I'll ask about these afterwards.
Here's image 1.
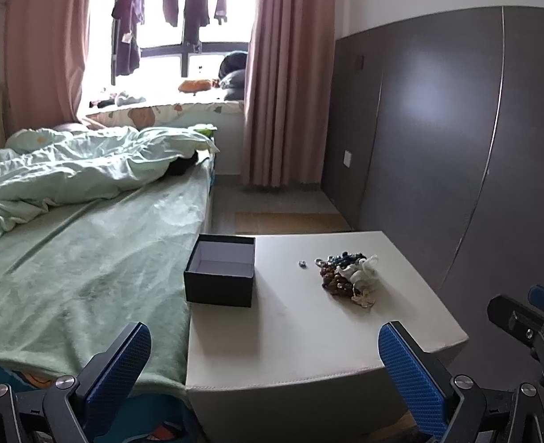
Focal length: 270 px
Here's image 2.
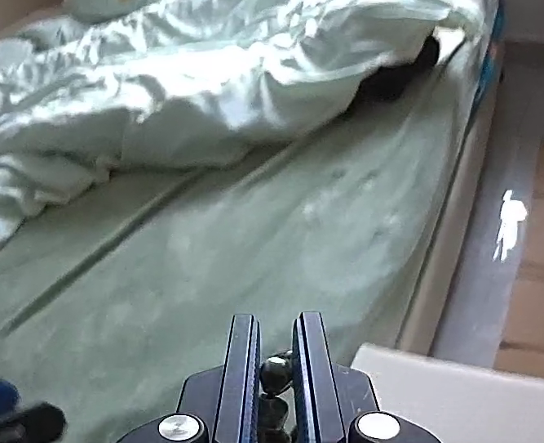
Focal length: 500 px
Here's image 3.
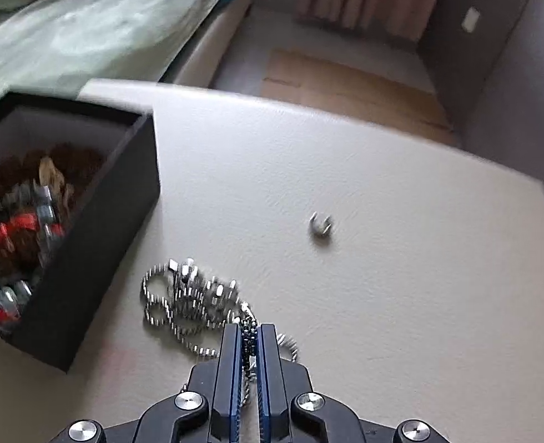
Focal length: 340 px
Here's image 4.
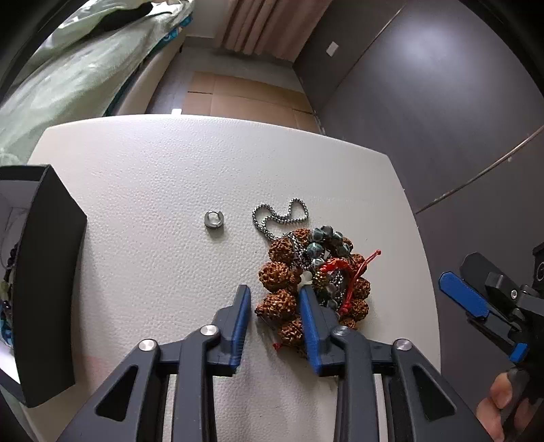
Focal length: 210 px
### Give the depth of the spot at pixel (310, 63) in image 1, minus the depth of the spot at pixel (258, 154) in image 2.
86.1 centimeters

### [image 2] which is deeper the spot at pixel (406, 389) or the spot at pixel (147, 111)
the spot at pixel (147, 111)

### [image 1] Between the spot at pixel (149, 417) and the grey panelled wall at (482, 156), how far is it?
about 99.2 centimeters

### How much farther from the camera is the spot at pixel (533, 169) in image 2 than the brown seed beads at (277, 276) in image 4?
105.3 centimeters

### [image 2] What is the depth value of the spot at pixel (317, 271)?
about 54.3 centimeters

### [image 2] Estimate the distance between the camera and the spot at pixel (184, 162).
about 76.3 centimeters

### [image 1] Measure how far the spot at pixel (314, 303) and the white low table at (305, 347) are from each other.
about 9.4 centimeters

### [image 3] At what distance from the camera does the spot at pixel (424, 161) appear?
about 24.4 centimeters

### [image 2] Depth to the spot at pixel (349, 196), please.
about 62.1 centimeters

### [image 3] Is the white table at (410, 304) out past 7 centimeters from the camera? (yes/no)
yes

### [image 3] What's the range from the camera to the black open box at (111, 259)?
about 14.7 centimeters

